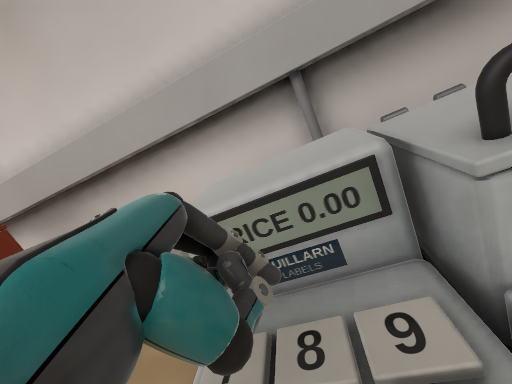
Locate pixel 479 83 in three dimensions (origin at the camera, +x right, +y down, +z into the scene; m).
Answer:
(0.101, -0.049, 0.104)

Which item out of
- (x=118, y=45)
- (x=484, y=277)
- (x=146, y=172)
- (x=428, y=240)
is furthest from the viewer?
(x=146, y=172)

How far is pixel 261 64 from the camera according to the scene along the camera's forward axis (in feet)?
0.998

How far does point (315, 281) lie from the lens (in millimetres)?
191

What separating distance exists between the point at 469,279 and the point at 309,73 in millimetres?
307

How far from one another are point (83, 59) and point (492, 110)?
19.85 inches

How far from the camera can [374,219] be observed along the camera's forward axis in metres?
0.163

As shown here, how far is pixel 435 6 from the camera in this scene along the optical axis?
0.296 metres

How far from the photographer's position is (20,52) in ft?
1.258

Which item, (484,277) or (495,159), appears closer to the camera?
(495,159)

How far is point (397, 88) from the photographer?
1.092 feet

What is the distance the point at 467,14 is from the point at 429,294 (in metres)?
0.367

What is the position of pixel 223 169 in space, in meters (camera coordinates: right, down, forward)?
(-0.058, -0.040, 0.410)

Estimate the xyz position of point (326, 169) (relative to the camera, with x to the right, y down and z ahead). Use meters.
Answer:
(0.048, -0.015, 0.159)

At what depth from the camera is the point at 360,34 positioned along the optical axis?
280 millimetres

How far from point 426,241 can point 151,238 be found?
21.3 centimetres

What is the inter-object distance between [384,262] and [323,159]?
3.65 inches

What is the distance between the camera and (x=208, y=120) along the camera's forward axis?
383mm

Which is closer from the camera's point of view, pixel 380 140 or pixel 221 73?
pixel 380 140

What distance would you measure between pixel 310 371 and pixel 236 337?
8.7 centimetres

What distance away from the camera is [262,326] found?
0.557ft

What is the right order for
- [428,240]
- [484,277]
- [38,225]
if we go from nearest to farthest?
[484,277], [428,240], [38,225]

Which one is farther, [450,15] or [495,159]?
[450,15]
